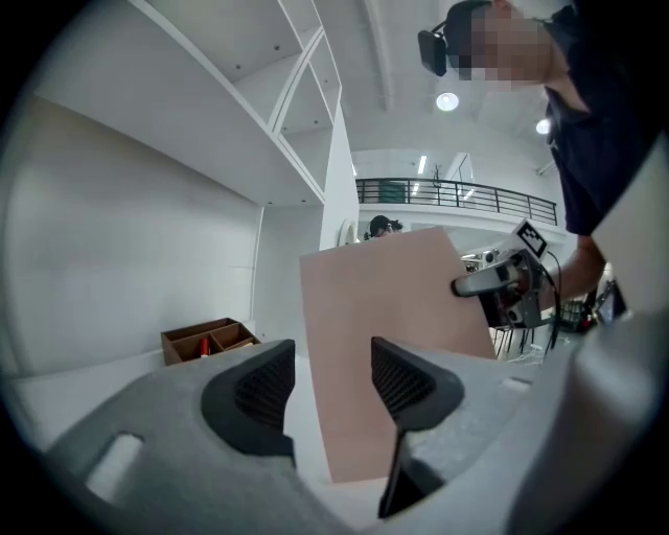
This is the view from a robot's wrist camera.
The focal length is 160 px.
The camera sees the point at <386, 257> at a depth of 8.1in.
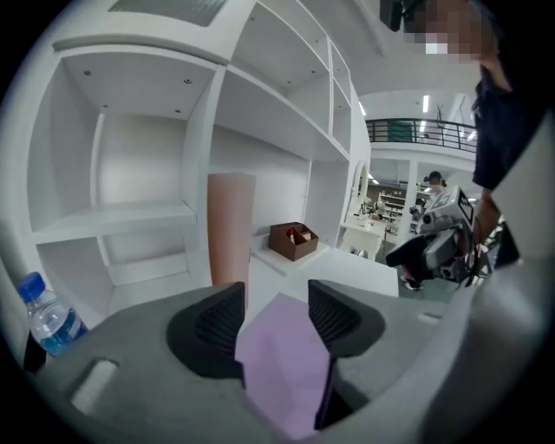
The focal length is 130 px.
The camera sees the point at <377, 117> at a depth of 118.7in.
